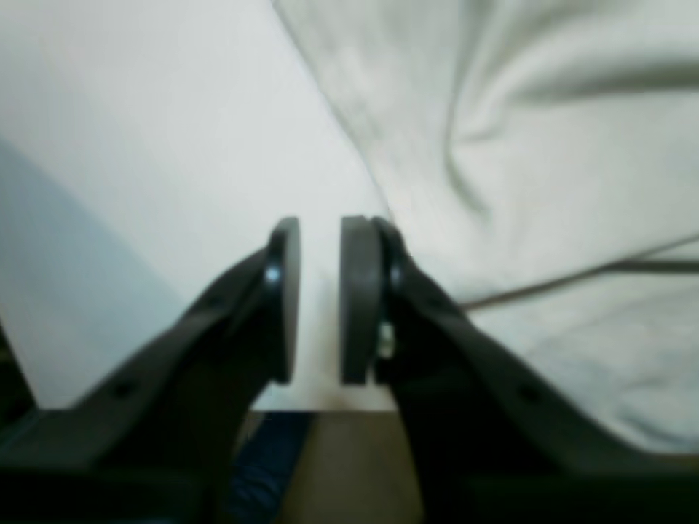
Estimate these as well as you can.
Question: Let me check the distance from the bare table @ (x=107, y=146) to the t-shirt @ (x=581, y=146). Reply in plain English.
Answer: Estimated: 20.1 cm.

Question: I need the actual distance from the point at (x=228, y=151) to the point at (x=300, y=167), not the on-screen one. Reply in plain English.
Answer: ~3.3 cm

Question: Give me the range from the camera to the bare table @ (x=107, y=146). Reply in plain English.
Answer: The camera is 17.9 cm from the bare table @ (x=107, y=146).

